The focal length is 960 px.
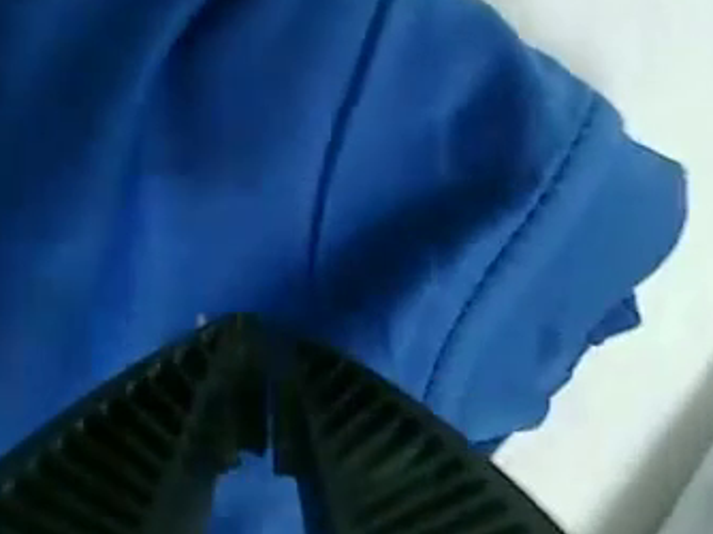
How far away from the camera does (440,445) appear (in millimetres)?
106

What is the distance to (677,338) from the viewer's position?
203 millimetres

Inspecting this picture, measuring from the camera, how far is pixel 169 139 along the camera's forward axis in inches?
6.18

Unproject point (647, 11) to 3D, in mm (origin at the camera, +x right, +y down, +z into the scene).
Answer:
(58, -51, 193)

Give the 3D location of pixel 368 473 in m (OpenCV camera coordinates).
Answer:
(0.001, 0.021, 0.101)

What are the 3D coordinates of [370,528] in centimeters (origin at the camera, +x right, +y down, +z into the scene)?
(0.1, 2.5, 9.3)

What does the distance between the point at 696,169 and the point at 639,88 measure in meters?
0.021

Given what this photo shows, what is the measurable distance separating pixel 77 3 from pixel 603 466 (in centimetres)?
13.5

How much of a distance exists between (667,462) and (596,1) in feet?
0.312

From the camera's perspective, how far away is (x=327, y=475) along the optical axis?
0.101m

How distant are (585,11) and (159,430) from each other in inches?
4.99

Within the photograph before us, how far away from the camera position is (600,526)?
0.664 ft

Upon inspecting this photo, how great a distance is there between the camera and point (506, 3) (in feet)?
0.606

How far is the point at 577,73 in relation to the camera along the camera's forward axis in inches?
7.49

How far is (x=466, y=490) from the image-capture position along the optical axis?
0.099 m

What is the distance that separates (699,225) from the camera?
201 mm
